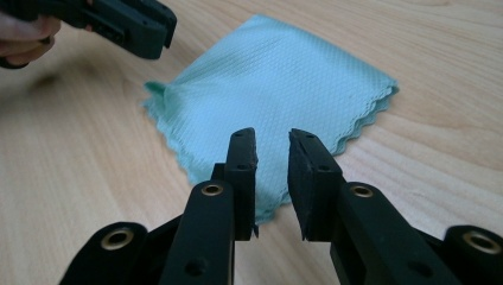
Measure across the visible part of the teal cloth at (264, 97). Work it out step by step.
Actual span ≈ 12.7 cm
Edge pixels: (187, 171), (324, 41)
Span in pixels = sqrt((324 - 187)^2 + (171 - 41)^2) = 189 px
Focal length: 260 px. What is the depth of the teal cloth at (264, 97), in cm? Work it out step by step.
Distance from the camera = focal length * actual span / span in pixels = 260 * 12.7 / 189 = 17.5 cm
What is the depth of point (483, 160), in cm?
12.6
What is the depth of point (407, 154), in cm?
13.5
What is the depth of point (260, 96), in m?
0.174
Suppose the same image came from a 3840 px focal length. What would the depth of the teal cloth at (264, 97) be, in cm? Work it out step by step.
Distance from the camera = focal length * actual span / span in pixels = 3840 * 12.7 / 189 = 258.0 cm
